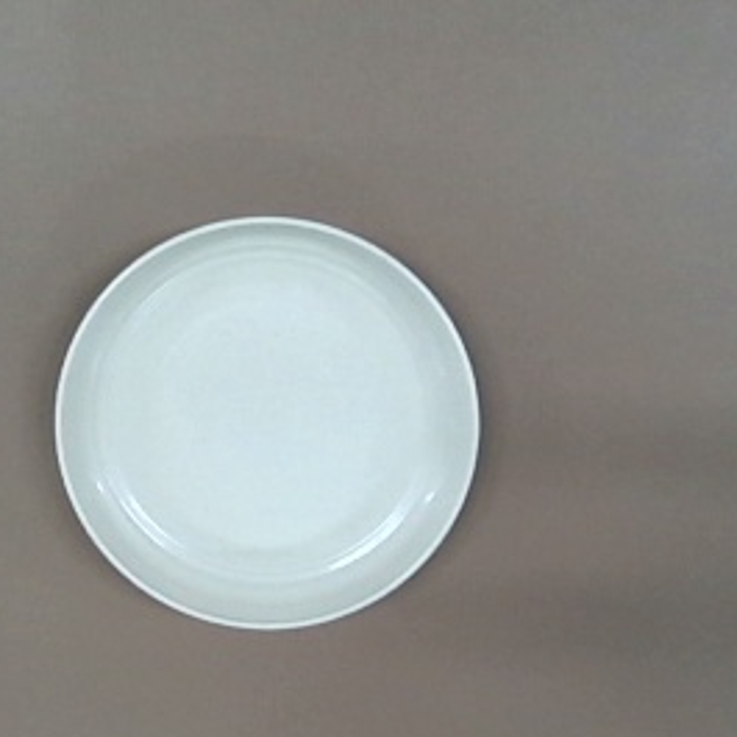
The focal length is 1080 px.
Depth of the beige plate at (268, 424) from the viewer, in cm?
About 52.2cm.

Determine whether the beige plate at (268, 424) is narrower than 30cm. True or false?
true

